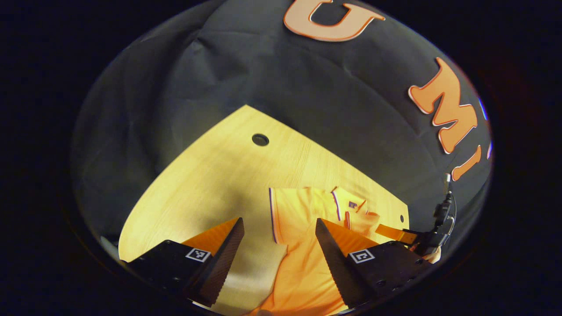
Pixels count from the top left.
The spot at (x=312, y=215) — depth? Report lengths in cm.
about 33.0 cm
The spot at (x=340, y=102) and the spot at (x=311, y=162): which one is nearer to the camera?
the spot at (x=340, y=102)
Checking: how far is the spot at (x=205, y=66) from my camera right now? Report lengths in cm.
about 32.6 cm
